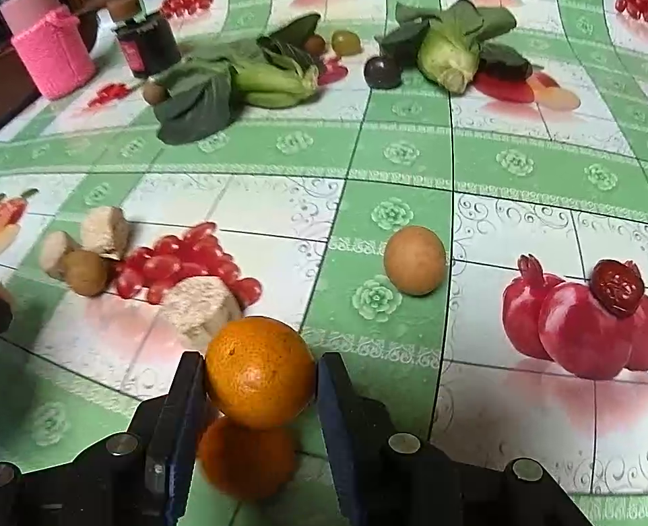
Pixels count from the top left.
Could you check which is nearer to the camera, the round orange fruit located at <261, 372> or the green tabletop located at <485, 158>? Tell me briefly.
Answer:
I'd say the round orange fruit.
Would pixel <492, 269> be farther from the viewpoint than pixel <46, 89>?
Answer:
No.
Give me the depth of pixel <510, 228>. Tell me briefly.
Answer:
Around 191 mm.
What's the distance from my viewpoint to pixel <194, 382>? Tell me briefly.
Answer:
I'd estimate 100 mm.
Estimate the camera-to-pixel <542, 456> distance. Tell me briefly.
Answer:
Roughly 124 mm.
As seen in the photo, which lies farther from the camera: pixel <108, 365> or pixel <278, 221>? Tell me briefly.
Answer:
The farther one is pixel <278, 221>.
